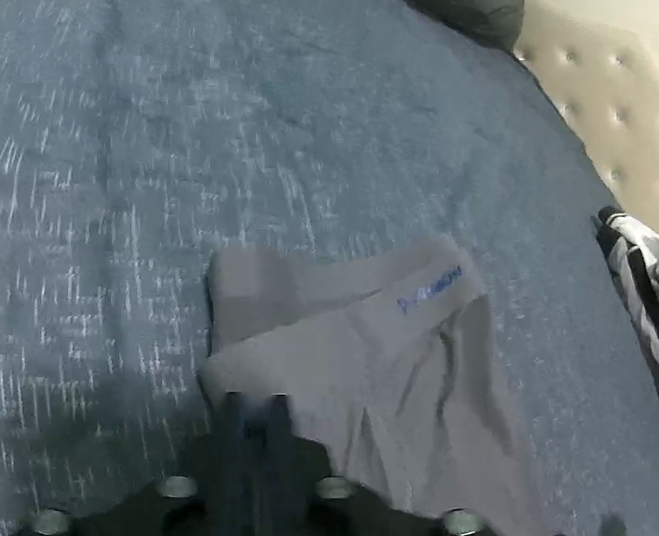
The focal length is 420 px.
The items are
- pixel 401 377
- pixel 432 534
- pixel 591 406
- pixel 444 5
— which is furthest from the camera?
pixel 444 5

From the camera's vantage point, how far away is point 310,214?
0.215 meters

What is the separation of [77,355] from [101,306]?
0.020 m

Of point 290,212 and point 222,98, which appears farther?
point 222,98

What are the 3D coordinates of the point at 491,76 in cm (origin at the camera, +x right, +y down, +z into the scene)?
(32.4, -36.3, 69.6)

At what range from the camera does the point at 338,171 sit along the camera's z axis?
25.1 cm

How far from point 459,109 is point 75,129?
448 mm

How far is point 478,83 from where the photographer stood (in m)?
0.611

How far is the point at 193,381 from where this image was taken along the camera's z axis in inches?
5.28

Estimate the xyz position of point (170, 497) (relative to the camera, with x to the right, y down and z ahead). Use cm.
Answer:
(-2.8, 4.3, 6.5)

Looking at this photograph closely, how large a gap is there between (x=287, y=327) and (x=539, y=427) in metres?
0.215

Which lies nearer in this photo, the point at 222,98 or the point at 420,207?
the point at 222,98

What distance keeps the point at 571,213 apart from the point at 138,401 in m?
0.616

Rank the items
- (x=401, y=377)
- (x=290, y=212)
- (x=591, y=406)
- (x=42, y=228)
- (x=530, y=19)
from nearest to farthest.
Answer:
(x=42, y=228) < (x=401, y=377) < (x=290, y=212) < (x=591, y=406) < (x=530, y=19)

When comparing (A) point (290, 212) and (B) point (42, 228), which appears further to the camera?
(A) point (290, 212)

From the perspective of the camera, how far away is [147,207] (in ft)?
0.522

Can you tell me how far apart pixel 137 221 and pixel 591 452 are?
386mm

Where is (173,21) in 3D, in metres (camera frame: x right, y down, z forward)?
(-0.106, -0.187, 0.254)

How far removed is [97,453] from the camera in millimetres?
103

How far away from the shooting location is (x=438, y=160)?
1.144ft

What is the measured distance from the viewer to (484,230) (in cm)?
33.0

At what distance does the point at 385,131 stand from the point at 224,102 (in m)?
0.144

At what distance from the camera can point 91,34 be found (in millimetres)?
198
